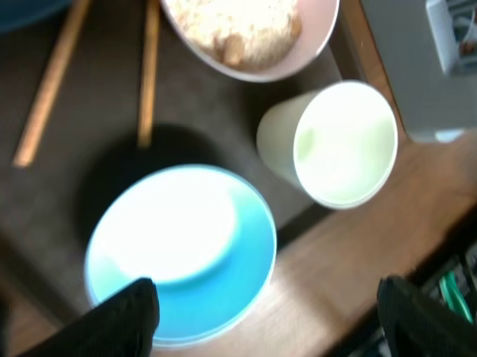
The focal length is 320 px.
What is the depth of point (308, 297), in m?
0.314
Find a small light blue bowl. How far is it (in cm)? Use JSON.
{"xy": [207, 298], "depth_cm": 24.2}
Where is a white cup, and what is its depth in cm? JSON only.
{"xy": [328, 132], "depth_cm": 25.7}
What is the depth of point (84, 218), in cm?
21.8
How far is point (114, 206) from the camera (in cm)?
18.0
